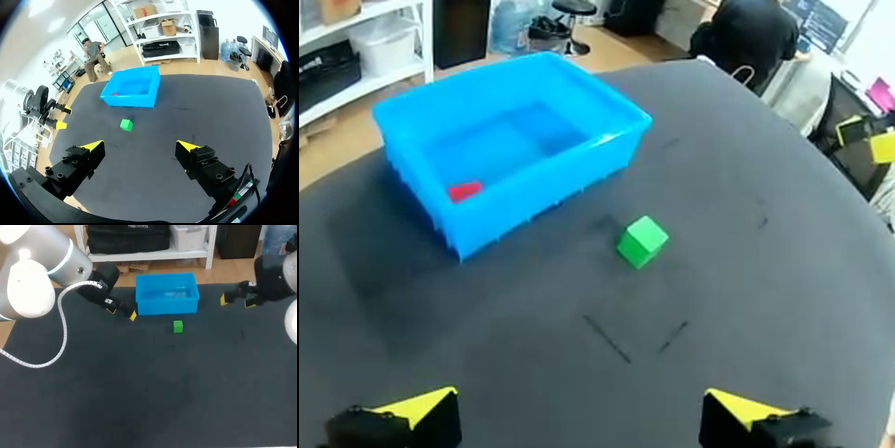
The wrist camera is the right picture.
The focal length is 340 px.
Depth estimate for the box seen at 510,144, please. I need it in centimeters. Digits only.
35.4
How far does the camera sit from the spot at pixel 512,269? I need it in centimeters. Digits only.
27.0
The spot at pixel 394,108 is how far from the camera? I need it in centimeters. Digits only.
26.4
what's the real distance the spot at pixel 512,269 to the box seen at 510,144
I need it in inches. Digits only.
6.0
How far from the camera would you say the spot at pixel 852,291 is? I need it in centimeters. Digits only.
38.1
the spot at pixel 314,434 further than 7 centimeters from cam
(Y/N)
Y
